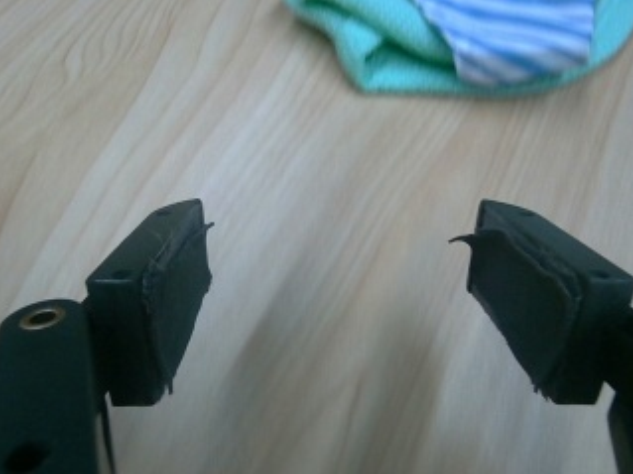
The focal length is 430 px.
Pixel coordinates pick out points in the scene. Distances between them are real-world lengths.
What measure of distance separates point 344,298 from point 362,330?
0.035ft

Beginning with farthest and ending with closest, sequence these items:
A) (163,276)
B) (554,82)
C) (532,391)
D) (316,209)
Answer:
(554,82) → (316,209) → (532,391) → (163,276)

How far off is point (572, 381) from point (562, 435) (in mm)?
48

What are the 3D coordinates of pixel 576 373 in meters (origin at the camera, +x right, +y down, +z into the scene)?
(0.045, 0.024, 0.075)

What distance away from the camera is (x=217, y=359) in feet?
0.393

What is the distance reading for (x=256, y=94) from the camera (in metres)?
0.165

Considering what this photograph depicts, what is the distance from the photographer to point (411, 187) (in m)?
0.145

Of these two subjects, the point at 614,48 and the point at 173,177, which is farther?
the point at 614,48

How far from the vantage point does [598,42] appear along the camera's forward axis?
0.169 m

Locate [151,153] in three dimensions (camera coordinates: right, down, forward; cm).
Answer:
(-5.9, -3.0, 15.2)

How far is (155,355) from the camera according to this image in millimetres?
73

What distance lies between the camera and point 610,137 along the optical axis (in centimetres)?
15.4

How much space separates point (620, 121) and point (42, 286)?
0.670ft

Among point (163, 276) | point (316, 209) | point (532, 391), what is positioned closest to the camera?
point (163, 276)

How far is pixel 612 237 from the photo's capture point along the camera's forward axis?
0.136 m

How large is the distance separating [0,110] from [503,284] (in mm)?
186

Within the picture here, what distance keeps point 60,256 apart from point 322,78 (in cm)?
11.3

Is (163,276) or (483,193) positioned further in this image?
(483,193)

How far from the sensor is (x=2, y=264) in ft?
0.438

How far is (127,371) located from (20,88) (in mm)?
152

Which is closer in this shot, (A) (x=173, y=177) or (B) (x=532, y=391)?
(B) (x=532, y=391)

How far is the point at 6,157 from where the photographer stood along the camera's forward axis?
15.2 cm

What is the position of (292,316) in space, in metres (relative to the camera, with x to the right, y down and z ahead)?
(-0.007, 0.023, 0.125)
